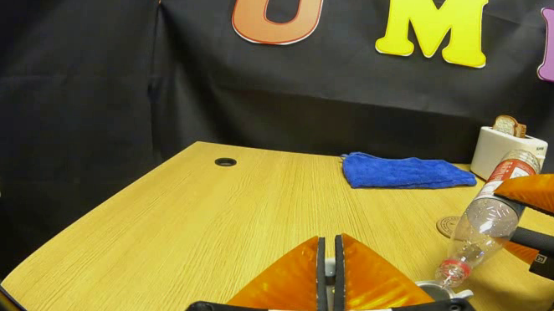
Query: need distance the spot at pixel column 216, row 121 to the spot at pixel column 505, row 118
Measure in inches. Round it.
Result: Straight line: 33 inches.
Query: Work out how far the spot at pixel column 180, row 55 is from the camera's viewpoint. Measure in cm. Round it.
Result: 77 centimetres from the camera.
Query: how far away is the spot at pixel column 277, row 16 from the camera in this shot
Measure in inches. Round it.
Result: It's 27 inches away.
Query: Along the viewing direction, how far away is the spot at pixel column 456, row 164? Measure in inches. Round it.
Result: 26 inches from the camera.
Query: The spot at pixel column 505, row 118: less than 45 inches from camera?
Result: yes
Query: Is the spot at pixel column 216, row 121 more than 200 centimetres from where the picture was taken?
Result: no
